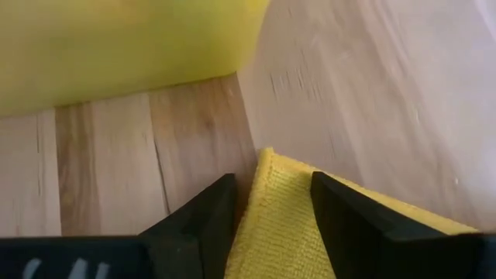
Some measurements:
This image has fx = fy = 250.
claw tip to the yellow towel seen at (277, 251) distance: 27 mm
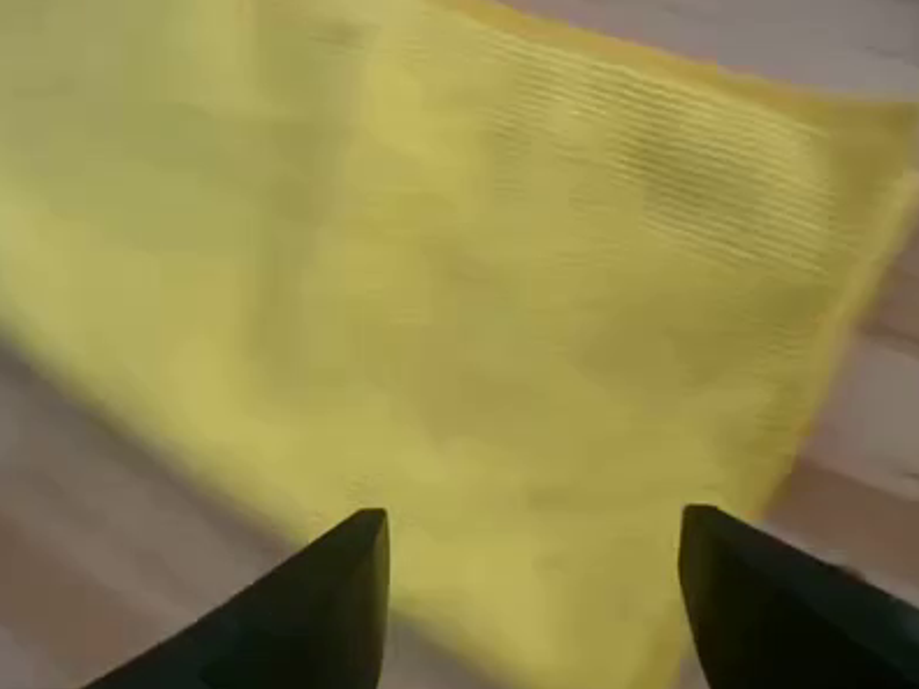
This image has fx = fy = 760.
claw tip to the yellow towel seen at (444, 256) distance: 107 mm
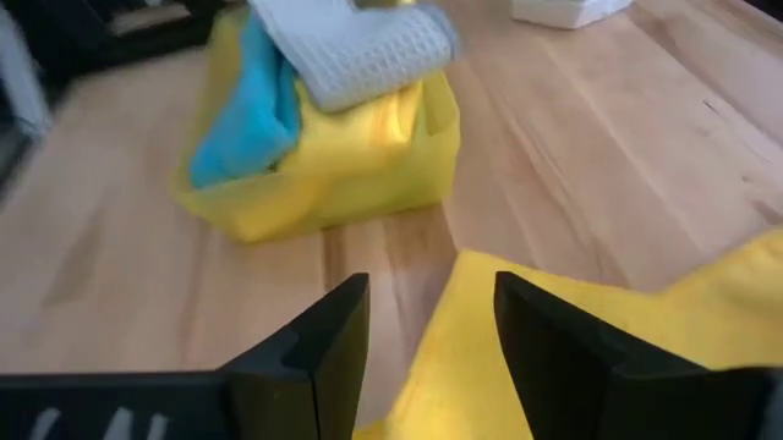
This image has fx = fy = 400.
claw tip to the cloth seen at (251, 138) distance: 179 mm
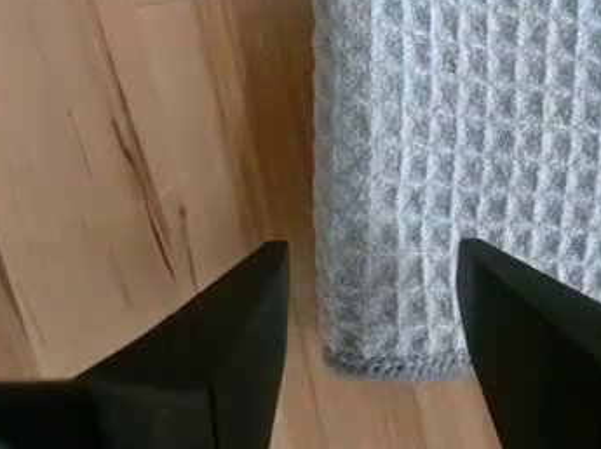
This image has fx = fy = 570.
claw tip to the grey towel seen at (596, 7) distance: 75 mm
